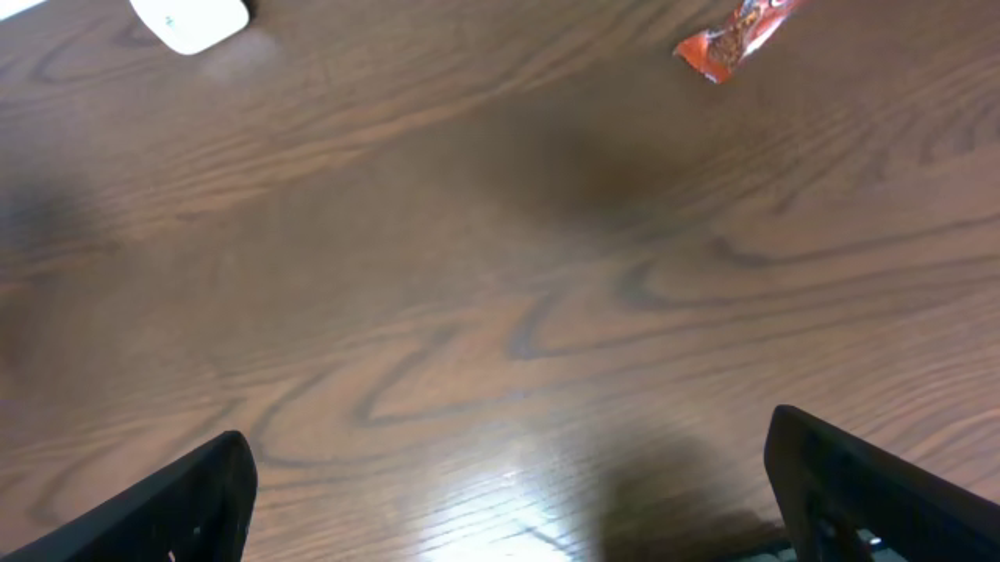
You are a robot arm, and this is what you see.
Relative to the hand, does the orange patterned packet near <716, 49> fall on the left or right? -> Pretty sure it's right.
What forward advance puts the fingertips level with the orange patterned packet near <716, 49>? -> Around 0.365 metres to go.
